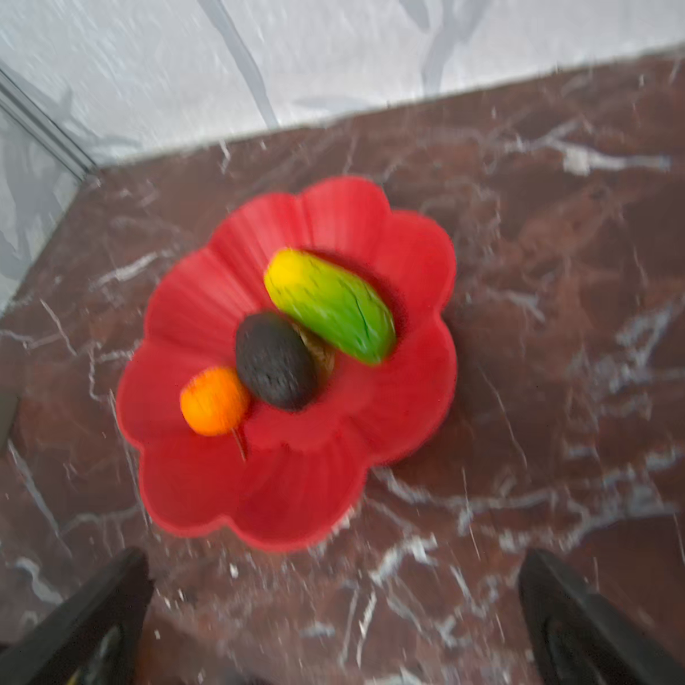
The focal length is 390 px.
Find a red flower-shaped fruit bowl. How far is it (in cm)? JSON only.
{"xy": [285, 493], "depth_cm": 23.8}
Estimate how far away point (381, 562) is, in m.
0.22
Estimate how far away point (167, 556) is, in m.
0.28
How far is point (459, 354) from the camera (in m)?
0.26
